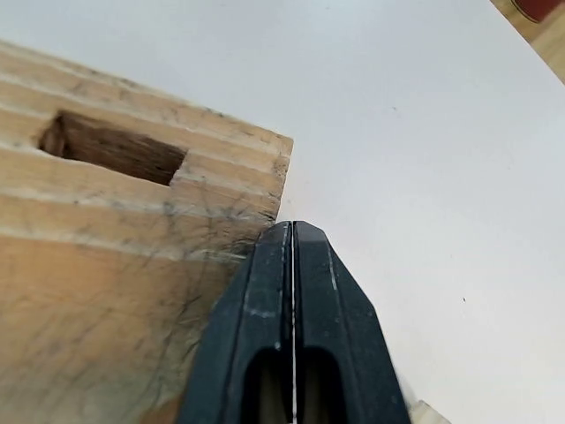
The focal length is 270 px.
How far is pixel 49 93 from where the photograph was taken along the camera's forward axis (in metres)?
0.09

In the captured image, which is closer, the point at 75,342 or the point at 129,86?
the point at 75,342

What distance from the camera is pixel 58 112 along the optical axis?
0.09m

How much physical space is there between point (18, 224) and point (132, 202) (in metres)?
0.03

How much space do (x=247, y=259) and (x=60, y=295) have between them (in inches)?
1.94

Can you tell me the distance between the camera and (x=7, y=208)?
2.87 inches

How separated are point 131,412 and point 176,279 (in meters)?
0.03

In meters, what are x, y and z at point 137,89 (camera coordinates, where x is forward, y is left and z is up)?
(0.099, 0.056, 0.048)

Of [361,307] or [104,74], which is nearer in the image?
[361,307]

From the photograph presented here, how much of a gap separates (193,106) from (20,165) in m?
0.06

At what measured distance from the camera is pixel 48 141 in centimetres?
8.6

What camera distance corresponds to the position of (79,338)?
0.07m

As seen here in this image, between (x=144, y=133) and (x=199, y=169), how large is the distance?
23 millimetres

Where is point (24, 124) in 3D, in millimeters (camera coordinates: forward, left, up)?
(82, 82, 29)

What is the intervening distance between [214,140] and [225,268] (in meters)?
0.05

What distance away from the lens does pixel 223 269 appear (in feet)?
0.27

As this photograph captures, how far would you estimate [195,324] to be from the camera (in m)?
0.07

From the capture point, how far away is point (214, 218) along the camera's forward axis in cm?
9.0

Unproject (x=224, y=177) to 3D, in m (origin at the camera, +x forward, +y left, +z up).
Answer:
(0.097, 0.023, 0.015)

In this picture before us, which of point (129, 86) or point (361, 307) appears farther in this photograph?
point (129, 86)

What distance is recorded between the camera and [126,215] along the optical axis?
0.269ft
